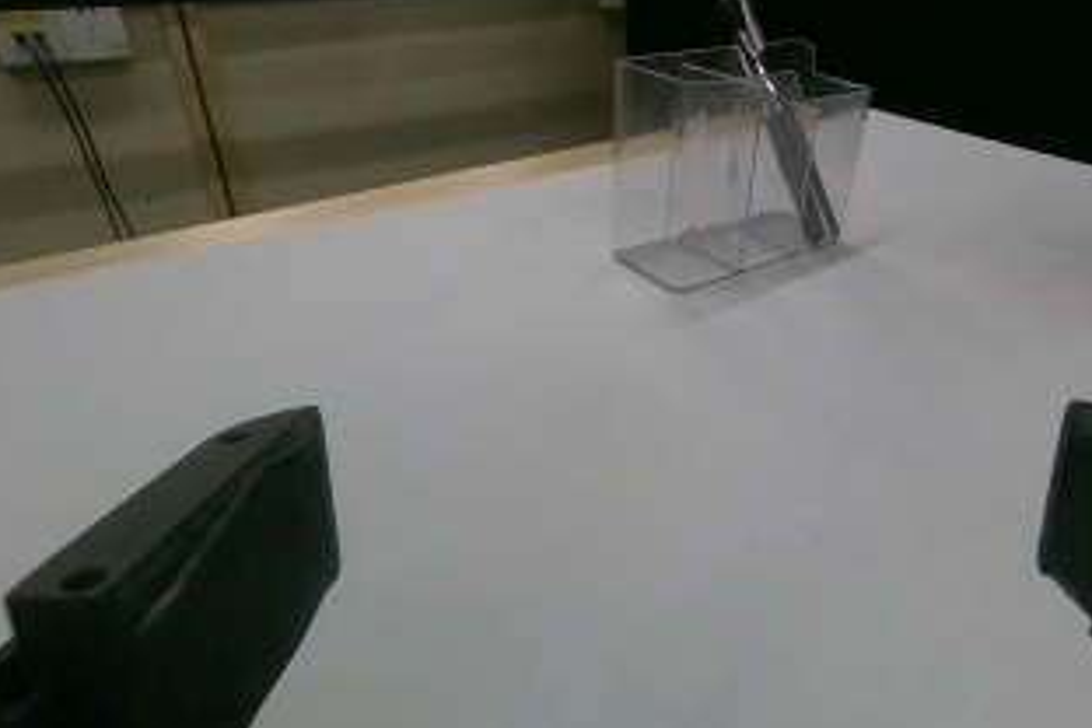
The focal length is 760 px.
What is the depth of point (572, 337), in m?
0.34
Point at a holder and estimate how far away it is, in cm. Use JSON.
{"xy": [740, 148], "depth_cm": 35.3}
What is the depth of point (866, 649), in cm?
20.4
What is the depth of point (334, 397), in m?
0.29
